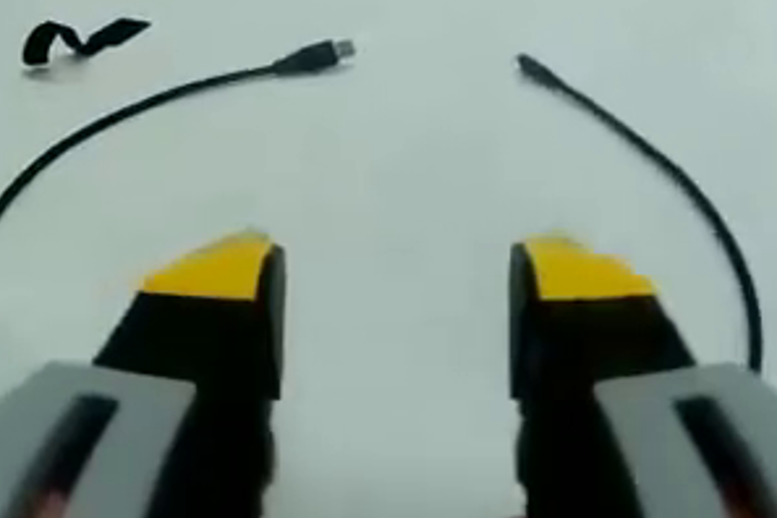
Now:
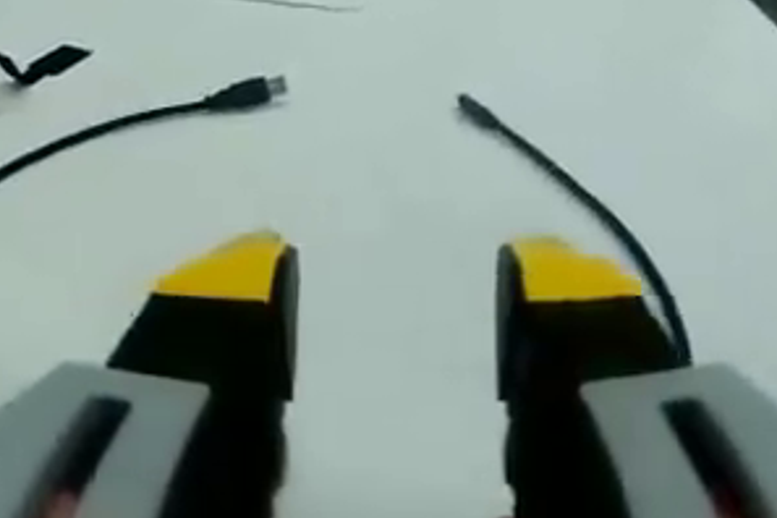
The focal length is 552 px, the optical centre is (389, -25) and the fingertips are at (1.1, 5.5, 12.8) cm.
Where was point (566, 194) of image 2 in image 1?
[630, 149]
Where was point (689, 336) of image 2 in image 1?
[750, 276]
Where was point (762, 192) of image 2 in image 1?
out of view
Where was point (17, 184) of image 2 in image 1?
[89, 149]
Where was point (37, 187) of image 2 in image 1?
[112, 150]
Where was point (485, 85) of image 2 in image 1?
[540, 46]
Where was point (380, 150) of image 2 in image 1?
[446, 109]
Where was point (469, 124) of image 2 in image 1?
[531, 83]
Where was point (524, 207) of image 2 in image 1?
[583, 165]
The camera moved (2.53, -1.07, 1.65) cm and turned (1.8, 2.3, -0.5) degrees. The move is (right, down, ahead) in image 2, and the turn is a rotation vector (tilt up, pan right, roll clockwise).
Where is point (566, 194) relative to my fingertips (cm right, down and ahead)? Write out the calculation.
Same point in image 1: (630, 149)
Lens distortion: too large to triangulate
Estimated depth ≈ 26.4 cm
Right of the camera ≈ 9.3 cm
Down from the camera ≈ 11.6 cm
Offset = (right, down, depth) - fingertips = (9.3, 11.6, 26.4) - (1.1, 5.5, 12.8) = (8.2, 6.1, 13.6) cm
Would the fingertips close on that exact spot? no
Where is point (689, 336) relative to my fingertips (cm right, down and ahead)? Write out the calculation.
Same point in image 1: (750, 276)
Lens distortion: too large to triangulate
Estimated depth ≈ 16.5 cm
Right of the camera ≈ 12.3 cm
Down from the camera ≈ 14.8 cm
Offset = (right, down, depth) - fingertips = (12.3, 14.8, 16.5) - (1.1, 5.5, 12.8) = (11.2, 9.3, 3.7) cm
Would the fingertips close on that exact spot? no
